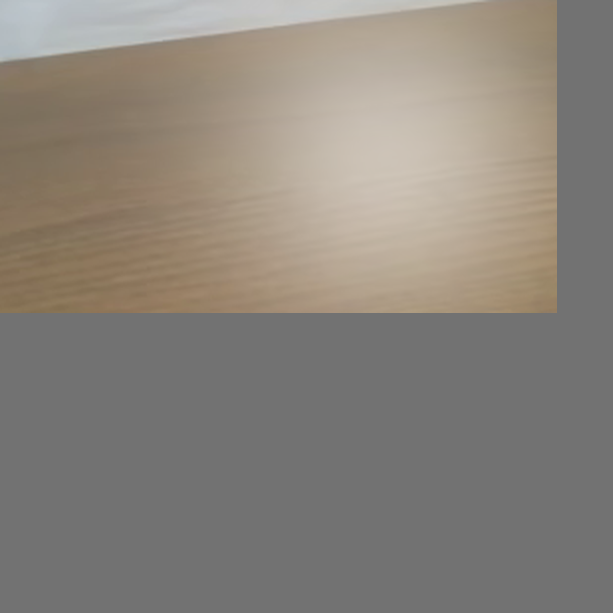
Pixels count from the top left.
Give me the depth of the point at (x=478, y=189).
41 cm.

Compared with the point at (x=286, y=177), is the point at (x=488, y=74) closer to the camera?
No.

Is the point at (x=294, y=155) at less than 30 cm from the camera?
No.

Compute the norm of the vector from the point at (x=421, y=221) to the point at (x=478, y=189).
5 cm.

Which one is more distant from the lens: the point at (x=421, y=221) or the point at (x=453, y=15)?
The point at (x=453, y=15).

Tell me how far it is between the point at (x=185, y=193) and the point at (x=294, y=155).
8 cm.

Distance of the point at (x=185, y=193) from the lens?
42 cm.

